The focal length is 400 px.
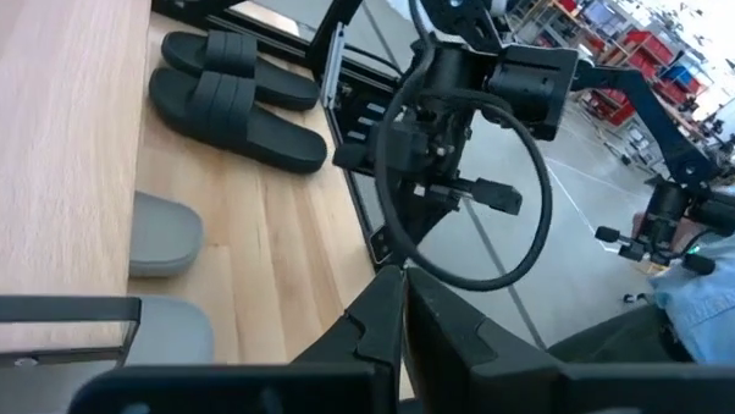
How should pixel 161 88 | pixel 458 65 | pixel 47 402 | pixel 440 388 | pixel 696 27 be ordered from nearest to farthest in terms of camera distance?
pixel 440 388 → pixel 47 402 → pixel 458 65 → pixel 161 88 → pixel 696 27

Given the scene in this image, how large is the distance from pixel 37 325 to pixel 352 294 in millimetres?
323

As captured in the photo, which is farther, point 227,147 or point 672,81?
point 672,81

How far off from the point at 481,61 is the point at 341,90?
0.468 m

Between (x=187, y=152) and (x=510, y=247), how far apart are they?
245.9 cm

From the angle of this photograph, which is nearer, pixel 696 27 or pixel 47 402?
pixel 47 402

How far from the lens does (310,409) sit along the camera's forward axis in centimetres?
3.5

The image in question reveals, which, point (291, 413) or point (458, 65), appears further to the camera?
point (458, 65)

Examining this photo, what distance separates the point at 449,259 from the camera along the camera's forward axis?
2180mm

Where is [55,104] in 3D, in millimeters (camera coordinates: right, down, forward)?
(-192, -63, 242)

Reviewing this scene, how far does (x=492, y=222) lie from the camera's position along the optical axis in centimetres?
267.3

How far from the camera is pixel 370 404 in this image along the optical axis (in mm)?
35

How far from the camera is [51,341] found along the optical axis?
0.170 metres

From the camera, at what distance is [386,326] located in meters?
0.070

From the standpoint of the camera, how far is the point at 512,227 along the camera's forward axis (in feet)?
9.116

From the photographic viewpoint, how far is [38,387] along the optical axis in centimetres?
24.2

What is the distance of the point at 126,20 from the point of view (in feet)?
1.060

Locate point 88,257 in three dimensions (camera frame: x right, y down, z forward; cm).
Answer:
(-14.2, 2.5, 19.8)

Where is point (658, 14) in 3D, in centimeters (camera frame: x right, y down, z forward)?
(307.6, -203.9, 417.5)

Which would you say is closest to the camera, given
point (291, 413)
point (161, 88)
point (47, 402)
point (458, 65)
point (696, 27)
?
point (291, 413)

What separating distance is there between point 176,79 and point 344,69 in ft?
1.190

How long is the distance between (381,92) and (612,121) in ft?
15.792

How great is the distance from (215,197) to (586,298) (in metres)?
2.865
